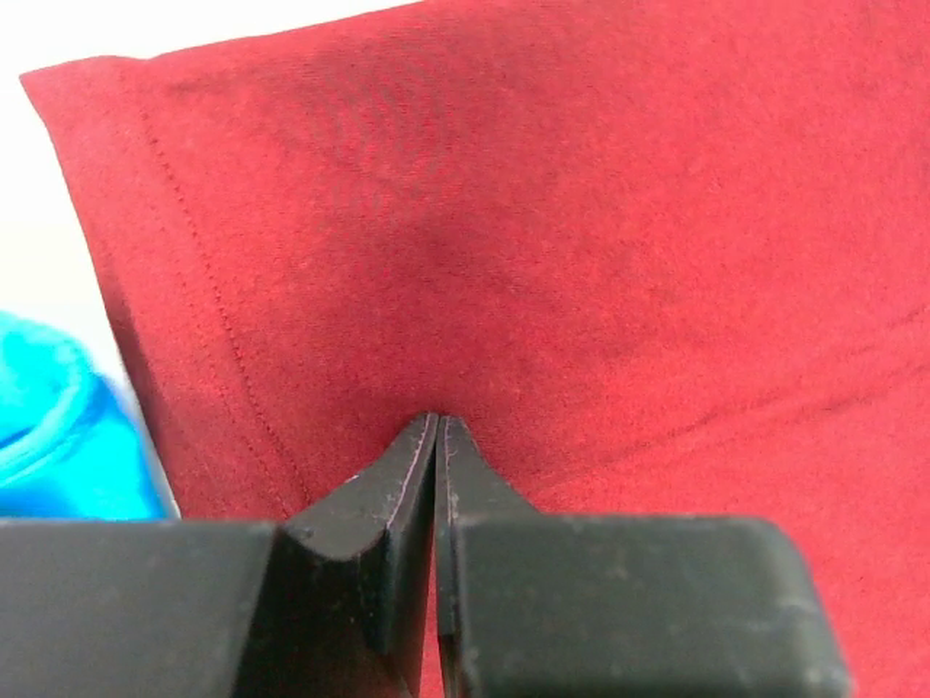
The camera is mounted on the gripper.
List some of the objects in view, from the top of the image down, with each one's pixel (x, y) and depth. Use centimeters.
- red cloth: [660, 256]; 17.2 cm
- blue plastic object: [69, 448]; 11.8 cm

